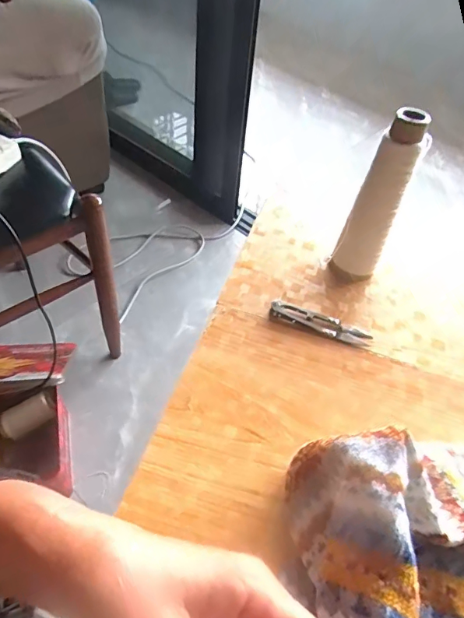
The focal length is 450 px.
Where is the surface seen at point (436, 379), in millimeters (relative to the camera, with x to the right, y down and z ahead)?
(191, 66, 420)

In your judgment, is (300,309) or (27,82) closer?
(300,309)

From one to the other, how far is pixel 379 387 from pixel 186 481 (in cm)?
19.2

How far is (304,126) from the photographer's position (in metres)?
1.782

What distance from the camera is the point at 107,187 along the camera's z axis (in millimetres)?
1341

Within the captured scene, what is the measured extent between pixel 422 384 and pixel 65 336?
80.9cm

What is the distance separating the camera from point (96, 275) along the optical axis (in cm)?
79.4

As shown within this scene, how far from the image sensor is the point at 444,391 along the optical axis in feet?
1.354

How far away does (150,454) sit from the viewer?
0.350 meters

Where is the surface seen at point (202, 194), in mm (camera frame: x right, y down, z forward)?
(-88, -345, 1350)

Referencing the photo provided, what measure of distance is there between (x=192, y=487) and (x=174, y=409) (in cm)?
6.6

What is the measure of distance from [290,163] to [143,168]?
62.3 cm

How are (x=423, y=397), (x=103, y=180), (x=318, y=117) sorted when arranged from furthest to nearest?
(x=318, y=117) → (x=103, y=180) → (x=423, y=397)

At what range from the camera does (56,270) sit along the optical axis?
118.5 cm

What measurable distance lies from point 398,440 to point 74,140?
121.5 cm

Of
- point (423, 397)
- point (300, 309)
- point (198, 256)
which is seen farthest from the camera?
point (198, 256)

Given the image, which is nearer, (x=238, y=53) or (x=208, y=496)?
(x=208, y=496)

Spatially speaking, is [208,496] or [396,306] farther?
[396,306]

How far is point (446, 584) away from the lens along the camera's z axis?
287 mm

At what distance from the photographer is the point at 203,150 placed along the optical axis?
4.200 ft

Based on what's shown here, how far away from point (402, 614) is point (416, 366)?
9.74 inches

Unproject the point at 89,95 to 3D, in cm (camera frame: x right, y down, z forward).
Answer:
(-35.1, -52.5, 110.5)

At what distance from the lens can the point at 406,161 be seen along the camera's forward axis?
0.396 metres
